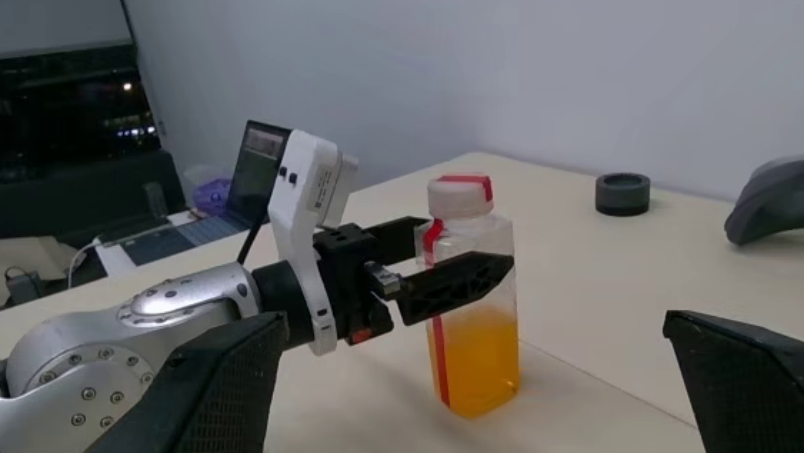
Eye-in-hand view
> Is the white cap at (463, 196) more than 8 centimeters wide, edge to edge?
No.
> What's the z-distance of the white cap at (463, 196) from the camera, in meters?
0.311 meters.
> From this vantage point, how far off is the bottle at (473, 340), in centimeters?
35.7 centimeters.
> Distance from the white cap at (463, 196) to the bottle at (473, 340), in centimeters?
9.7 centimeters.
